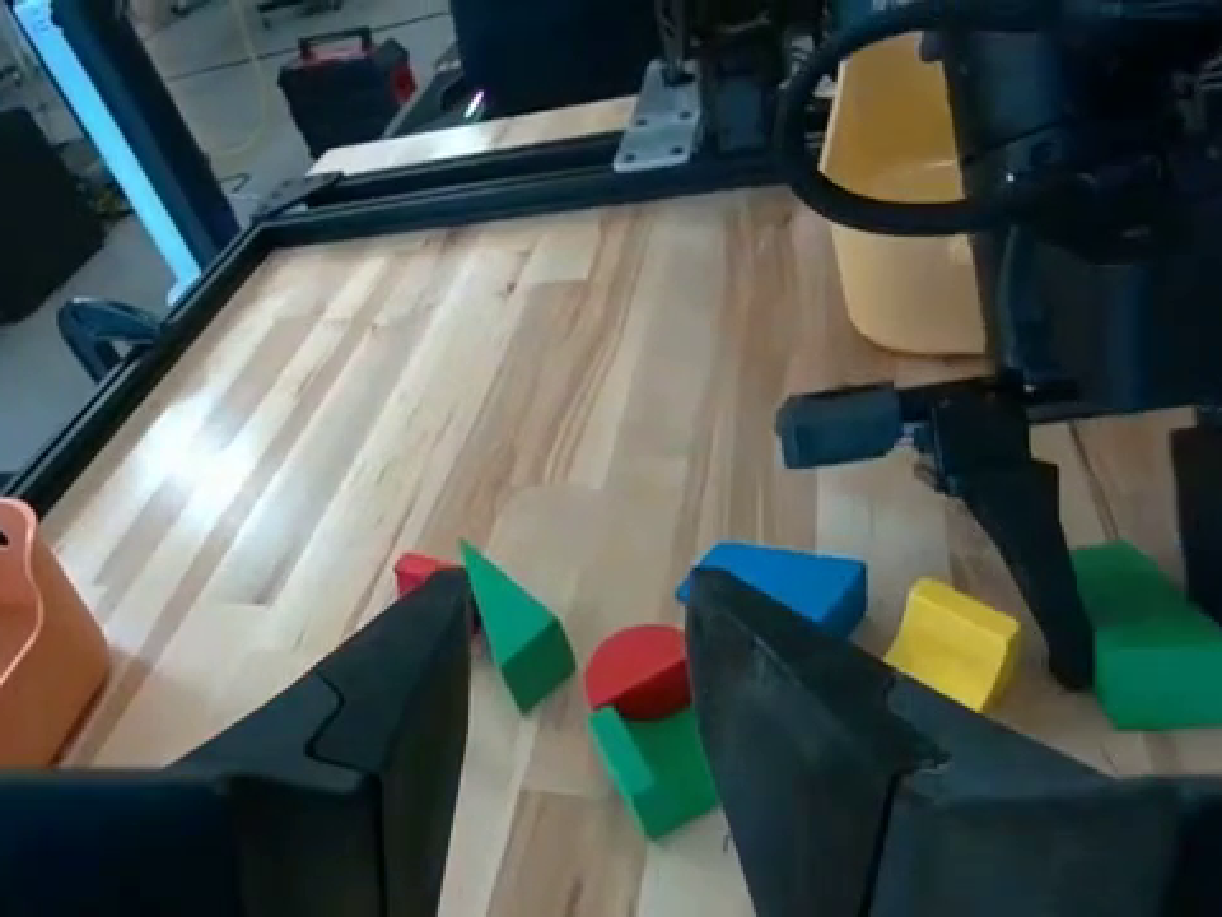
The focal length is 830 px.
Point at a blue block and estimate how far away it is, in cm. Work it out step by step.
Position in the image: (815, 584)
Edges: (733, 542), (863, 606)
Size in the image = sqrt((863 - 733)^2 + (606 - 542)^2) = 145 px
Real size: about 5.0 cm
Distance from the camera = focal length * real size / size in the image = 830 * 5.0 / 145 = 28.6 cm
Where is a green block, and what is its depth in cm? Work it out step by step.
Position in the image: (1164, 653)
Edges: (1148, 559), (1178, 727)
Size in the image = sqrt((1178 - 1148)^2 + (727 - 559)^2) = 171 px
Real size: about 4.9 cm
Distance from the camera = focal length * real size / size in the image = 830 * 4.9 / 171 = 23.8 cm
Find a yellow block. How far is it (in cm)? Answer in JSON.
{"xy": [950, 650], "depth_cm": 23.2}
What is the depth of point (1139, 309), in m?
0.16
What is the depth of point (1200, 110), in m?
0.20
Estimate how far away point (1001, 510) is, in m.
0.23
